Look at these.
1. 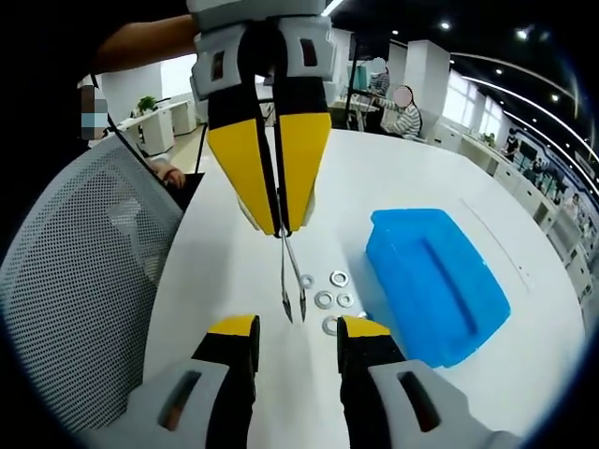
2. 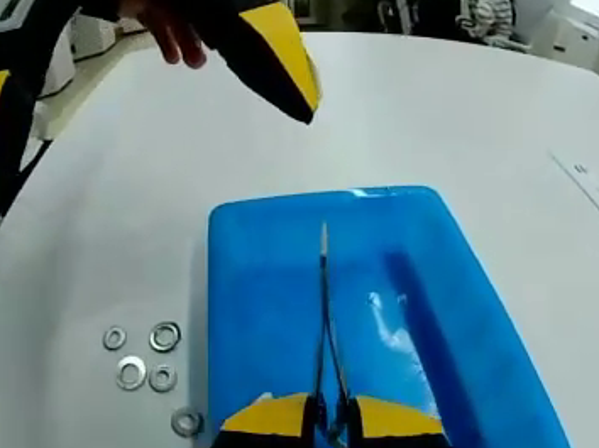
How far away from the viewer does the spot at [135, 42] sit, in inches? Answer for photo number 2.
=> 136.7
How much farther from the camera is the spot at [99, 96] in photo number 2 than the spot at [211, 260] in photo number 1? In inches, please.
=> 9.3
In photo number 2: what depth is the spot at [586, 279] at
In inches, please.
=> 7.9
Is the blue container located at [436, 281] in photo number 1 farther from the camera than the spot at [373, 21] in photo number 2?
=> No.
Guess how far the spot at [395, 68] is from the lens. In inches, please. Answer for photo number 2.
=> 19.0
